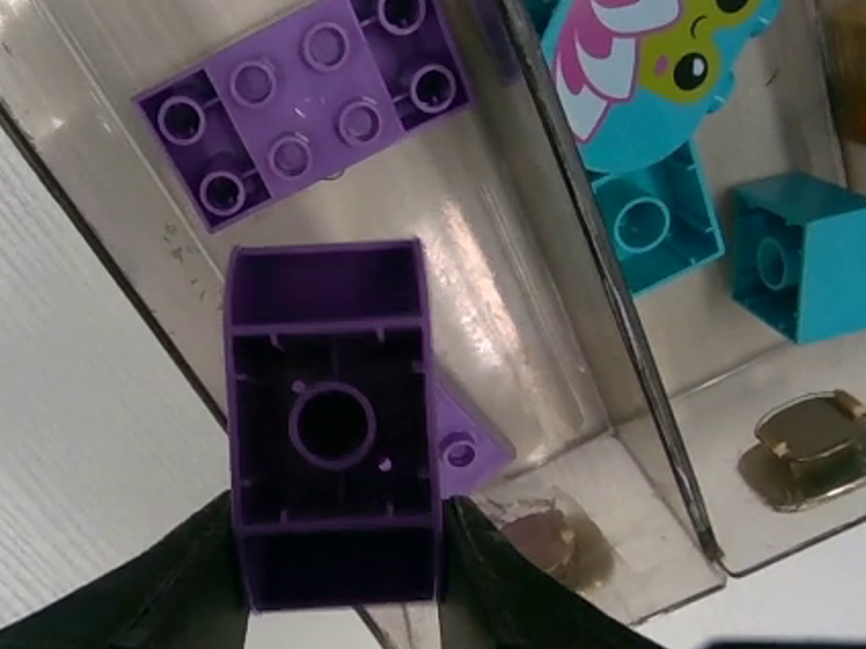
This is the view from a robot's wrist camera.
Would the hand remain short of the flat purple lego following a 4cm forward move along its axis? yep
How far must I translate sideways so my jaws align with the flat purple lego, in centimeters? For the flat purple lego: 0.5cm left.
